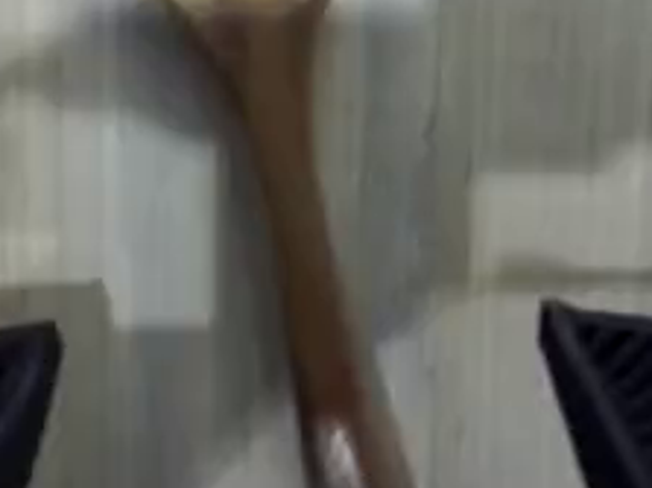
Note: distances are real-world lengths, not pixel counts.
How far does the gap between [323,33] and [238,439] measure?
10.0 cm

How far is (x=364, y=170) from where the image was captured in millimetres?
246

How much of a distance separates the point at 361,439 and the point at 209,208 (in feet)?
0.211

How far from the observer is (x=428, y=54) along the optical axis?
0.788ft

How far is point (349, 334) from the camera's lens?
0.249 metres

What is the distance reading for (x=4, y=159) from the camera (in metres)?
0.246

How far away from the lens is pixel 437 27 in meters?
0.239

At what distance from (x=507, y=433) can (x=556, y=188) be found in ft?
0.200

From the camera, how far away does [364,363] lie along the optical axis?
254 mm

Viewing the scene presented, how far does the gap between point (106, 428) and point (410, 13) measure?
0.404ft

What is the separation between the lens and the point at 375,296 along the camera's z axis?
253 millimetres

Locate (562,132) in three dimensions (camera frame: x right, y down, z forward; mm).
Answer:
(53, -25, 244)

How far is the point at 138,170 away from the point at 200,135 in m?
0.017

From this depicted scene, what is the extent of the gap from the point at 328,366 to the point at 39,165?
82mm

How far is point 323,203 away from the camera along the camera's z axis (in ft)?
0.792

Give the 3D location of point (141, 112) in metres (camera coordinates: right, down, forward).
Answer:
(-0.042, -0.030, 0.243)

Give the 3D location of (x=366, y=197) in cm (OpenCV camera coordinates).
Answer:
(0.9, -1.1, 24.8)

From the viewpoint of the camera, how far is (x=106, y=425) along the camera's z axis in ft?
0.857
